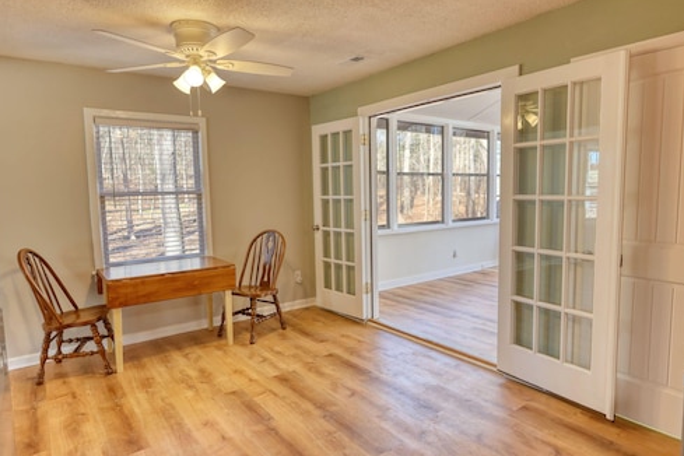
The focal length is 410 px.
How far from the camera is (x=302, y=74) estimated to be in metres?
3.65

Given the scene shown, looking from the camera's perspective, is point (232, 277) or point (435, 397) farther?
point (232, 277)

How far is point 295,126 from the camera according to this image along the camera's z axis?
447 cm

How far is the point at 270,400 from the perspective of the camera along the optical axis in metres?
2.61

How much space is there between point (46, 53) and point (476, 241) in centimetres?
563

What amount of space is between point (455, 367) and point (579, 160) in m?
1.65

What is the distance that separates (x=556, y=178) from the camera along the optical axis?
241 centimetres

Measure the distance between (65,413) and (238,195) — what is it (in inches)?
88.4

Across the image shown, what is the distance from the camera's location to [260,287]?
3.83 meters

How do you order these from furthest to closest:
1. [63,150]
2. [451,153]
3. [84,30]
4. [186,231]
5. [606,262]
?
[451,153]
[186,231]
[63,150]
[84,30]
[606,262]

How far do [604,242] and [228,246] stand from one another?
10.4 feet

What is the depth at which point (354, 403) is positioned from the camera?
100 inches

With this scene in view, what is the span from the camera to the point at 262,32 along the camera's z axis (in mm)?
2659

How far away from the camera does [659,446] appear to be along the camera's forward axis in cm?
202

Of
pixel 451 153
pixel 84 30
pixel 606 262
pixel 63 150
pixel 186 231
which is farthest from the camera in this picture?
pixel 451 153

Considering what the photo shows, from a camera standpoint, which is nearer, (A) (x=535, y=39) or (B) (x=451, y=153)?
(A) (x=535, y=39)

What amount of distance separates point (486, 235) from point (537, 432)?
15.2ft

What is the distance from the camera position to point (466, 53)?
289cm

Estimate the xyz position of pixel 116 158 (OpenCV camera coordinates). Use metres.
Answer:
(-1.90, -0.59, 3.49)

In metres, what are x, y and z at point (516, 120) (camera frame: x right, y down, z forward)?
(1.10, -0.67, 2.56)

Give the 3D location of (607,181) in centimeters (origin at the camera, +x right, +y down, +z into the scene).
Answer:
(137, -24, 210)

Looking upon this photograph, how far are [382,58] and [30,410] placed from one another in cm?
338

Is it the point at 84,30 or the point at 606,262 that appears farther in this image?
the point at 84,30
